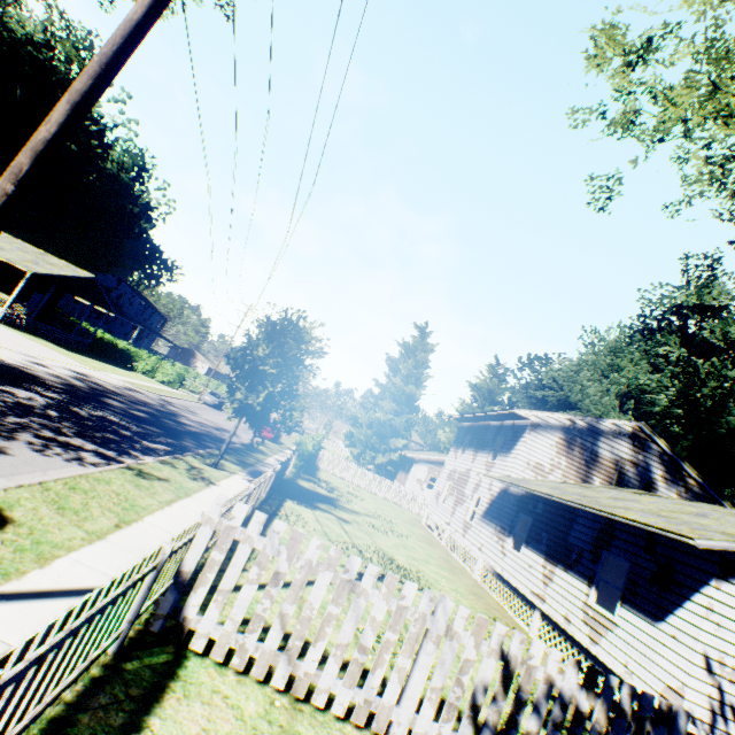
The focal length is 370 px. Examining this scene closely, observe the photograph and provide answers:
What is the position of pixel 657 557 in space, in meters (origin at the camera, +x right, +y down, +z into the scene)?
(7.42, 4.86, 9.40)

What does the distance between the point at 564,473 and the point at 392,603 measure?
1636 cm

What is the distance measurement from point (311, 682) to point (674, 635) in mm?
8526

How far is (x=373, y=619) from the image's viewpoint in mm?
5059

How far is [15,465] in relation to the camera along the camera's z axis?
7.61m

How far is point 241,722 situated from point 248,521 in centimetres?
680

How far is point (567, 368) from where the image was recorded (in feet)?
110

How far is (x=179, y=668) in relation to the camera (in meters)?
4.52

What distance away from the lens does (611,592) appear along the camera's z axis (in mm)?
17609

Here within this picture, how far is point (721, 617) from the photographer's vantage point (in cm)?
793

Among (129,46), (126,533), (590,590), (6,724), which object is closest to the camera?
(6,724)

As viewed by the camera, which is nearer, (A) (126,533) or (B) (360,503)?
(A) (126,533)

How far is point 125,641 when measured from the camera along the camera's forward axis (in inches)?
179

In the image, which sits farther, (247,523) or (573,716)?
(247,523)

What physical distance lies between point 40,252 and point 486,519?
139 feet

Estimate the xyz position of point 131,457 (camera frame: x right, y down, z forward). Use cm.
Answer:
(-738, 282, 1149)

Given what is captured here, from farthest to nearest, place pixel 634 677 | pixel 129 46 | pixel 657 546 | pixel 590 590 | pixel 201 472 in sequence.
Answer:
pixel 201 472, pixel 590 590, pixel 657 546, pixel 634 677, pixel 129 46

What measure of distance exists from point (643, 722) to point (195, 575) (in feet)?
23.9

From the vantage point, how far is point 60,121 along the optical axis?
364cm

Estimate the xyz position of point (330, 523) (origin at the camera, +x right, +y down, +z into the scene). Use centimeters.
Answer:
(-151, 630, 1487)

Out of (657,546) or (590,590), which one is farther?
(590,590)

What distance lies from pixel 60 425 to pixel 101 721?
10.5m

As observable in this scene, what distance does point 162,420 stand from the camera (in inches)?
772
